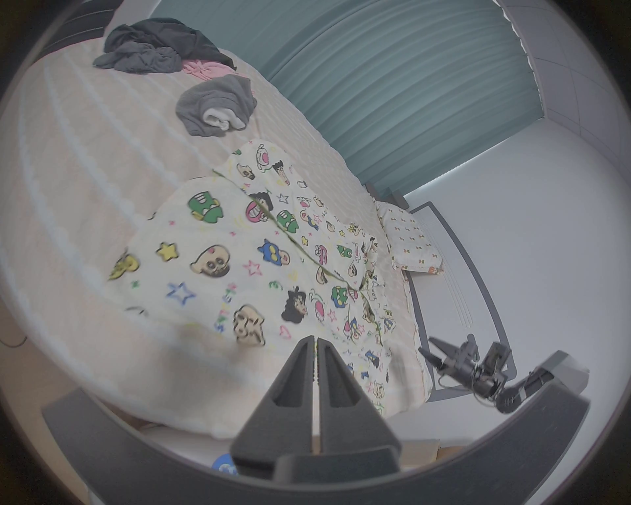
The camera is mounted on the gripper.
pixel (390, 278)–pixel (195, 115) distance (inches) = 33.0
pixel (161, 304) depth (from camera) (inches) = 4.8
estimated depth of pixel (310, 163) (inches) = 23.2
